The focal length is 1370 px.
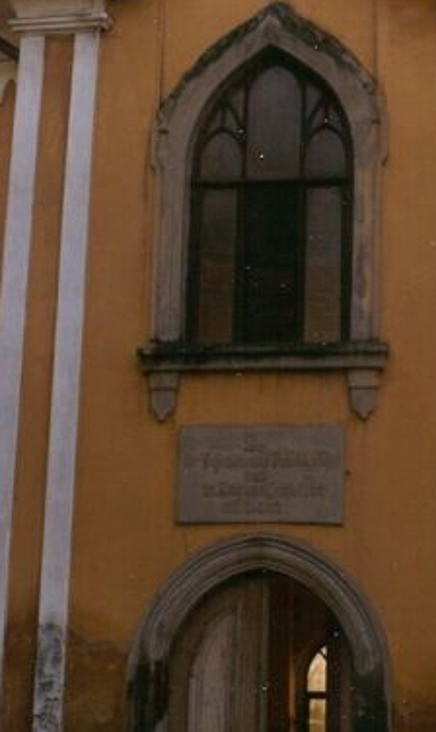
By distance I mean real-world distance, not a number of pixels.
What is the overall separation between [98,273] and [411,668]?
3430 millimetres

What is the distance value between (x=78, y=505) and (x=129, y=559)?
50 cm

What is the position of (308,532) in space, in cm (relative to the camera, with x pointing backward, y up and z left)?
(-901, -110, -60)

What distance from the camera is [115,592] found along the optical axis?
359 inches

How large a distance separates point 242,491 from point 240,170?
2331 millimetres

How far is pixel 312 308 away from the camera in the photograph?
9.47 meters

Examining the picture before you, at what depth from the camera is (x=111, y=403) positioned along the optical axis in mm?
9402

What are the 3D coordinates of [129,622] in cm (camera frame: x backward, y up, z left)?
(-907, -169, 58)

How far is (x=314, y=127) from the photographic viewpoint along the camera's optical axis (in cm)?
976

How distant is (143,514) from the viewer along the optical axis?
9208mm

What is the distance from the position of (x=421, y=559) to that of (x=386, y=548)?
24 cm

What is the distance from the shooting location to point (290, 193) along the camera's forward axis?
9708mm

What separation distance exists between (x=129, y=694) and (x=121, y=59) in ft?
14.7

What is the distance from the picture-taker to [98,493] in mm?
9271

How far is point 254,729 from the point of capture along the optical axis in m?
9.06

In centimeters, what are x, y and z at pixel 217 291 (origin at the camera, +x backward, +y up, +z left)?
(-966, 53, 0)

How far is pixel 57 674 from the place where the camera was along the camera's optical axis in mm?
9038

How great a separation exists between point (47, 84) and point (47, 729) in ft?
14.9
